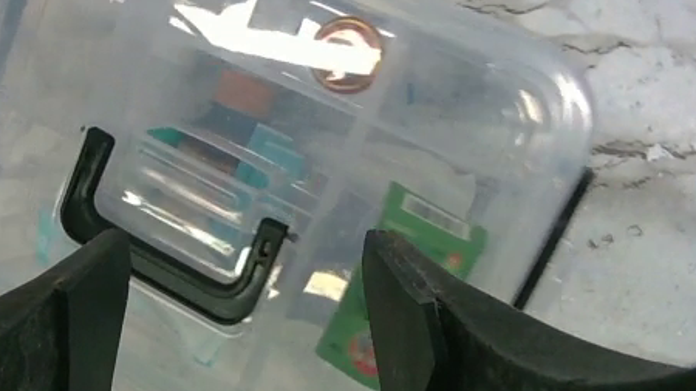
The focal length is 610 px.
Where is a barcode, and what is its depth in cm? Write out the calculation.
Pixel: (419, 209)
Edges: (402, 200), (469, 233)
Size in the image = √((469 − 402)² + (233 − 200)²) = 75 px
Actual size ≈ 2.2 cm
Distance from the camera = focal length × actual size ÷ size in the image = 610 × 2.2 ÷ 75 = 17.9 cm
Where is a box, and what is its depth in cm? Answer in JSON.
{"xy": [180, 78], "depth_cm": 20.2}
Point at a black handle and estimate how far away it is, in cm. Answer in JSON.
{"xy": [220, 302], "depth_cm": 19.8}
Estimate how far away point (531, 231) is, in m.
0.17
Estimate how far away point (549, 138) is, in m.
0.17
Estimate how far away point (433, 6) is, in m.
0.18
